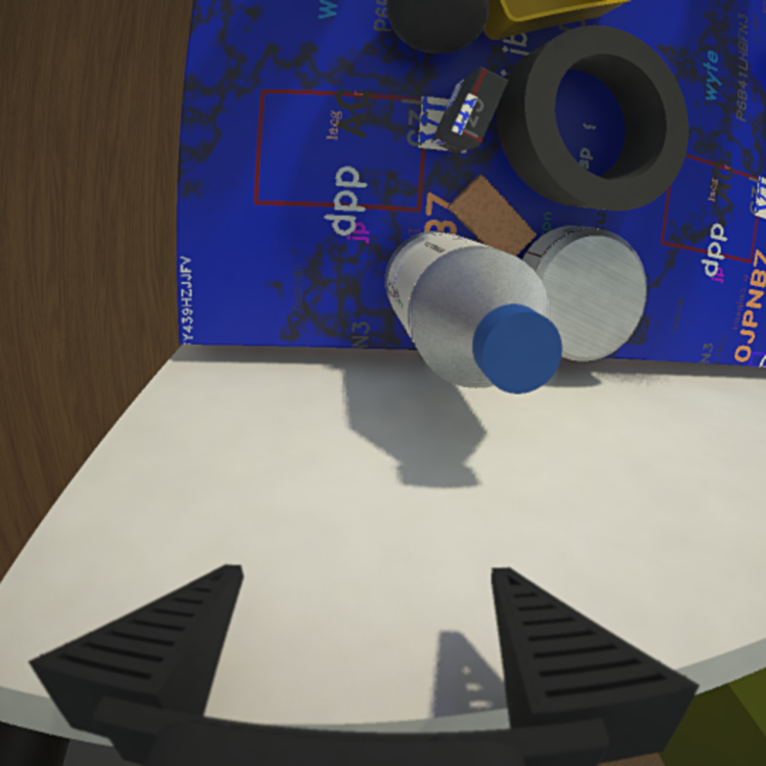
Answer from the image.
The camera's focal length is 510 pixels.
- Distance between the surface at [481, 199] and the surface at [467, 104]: 2.8 in
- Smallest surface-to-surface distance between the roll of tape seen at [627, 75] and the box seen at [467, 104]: 0.5 in
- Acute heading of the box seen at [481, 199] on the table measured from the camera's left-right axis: 43 deg
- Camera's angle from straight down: 22 deg
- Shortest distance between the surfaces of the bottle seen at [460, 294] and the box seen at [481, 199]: 0.3 in
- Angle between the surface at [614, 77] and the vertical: 0 deg
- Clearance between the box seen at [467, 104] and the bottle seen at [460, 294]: 2.0 in
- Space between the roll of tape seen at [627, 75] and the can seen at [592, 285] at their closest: 0.5 in
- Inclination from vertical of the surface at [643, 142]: 0 deg
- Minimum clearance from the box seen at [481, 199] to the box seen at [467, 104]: 0.8 in
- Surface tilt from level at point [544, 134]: 0 deg
